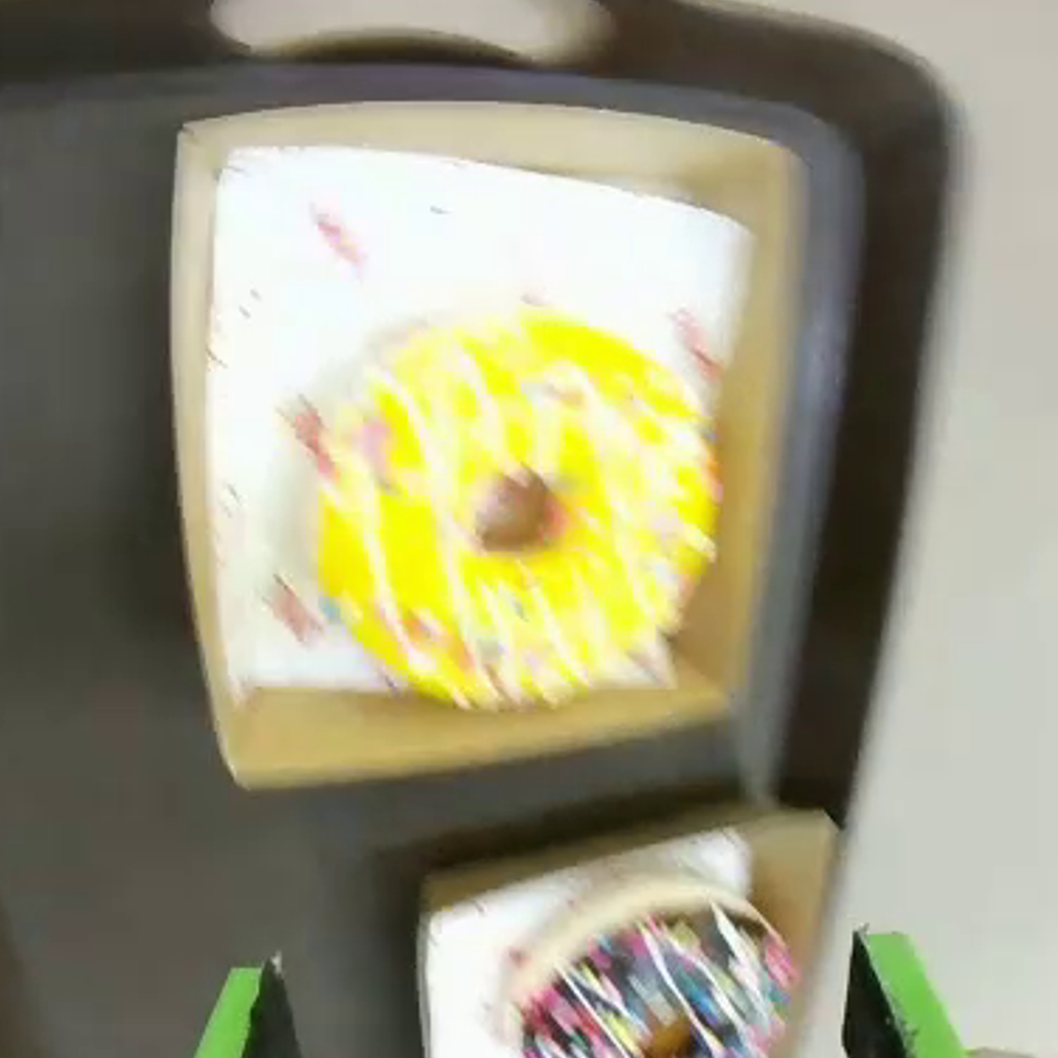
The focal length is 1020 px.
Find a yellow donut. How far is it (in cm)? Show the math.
Location: (521, 485)
Edge pixels: (517, 313), (517, 702)
Span in the image = 702 - 313 = 389 px
Real span: about 9.0 cm
Distance from the camera = focal length * real span / span in the image = 1020 * 9.0 / 389 = 23.6 cm
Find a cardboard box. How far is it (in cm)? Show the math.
Location: (285, 738)
Edge pixels: (178, 444), (780, 444)
Span in the image = 780 - 178 = 602 px
Real span: about 14.7 cm
Distance from the camera = focal length * real span / span in the image = 1020 * 14.7 / 602 = 24.9 cm
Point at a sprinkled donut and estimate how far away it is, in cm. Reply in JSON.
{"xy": [648, 1028], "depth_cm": 30.4}
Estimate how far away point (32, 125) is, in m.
0.181
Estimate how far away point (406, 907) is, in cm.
29.8
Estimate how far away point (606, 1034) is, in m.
0.299
